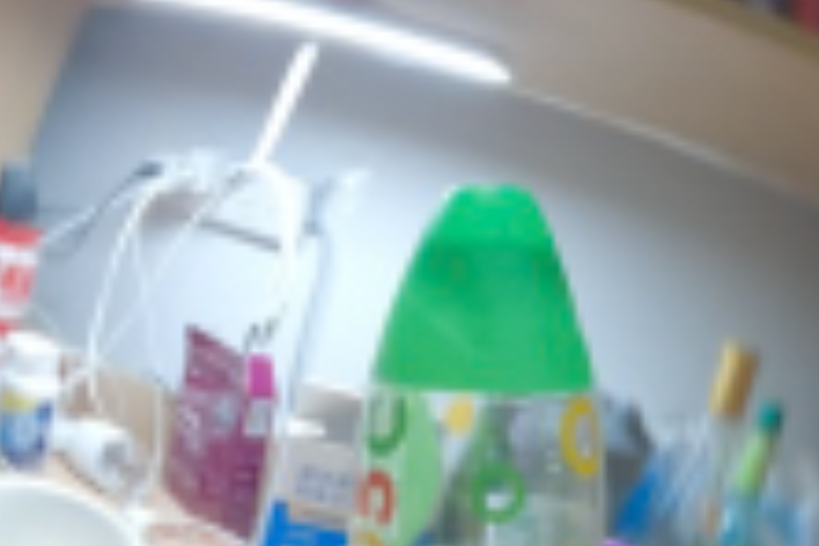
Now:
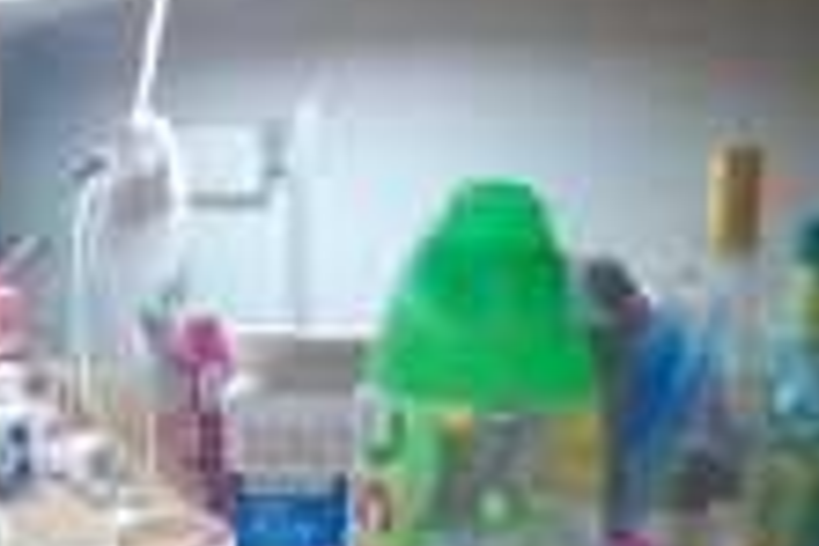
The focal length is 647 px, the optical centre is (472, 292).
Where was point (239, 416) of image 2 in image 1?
[299, 455]
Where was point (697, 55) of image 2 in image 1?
[694, 234]
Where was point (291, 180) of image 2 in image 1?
[324, 239]
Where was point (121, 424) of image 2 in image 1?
[131, 421]
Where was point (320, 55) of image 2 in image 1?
[382, 138]
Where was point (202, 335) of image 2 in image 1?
[260, 371]
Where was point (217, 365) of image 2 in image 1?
[266, 400]
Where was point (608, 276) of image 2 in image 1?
[630, 415]
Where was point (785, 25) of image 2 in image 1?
[771, 227]
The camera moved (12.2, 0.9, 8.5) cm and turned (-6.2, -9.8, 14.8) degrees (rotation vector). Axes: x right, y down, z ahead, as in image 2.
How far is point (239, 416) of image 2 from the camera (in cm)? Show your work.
In image 1: (299, 455)
Lens distortion: too large to triangulate
Depth ≈ 36.5 cm
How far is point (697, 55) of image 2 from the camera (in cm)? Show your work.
In image 1: (694, 234)
Lens distortion: too large to triangulate
Depth ≈ 55.5 cm
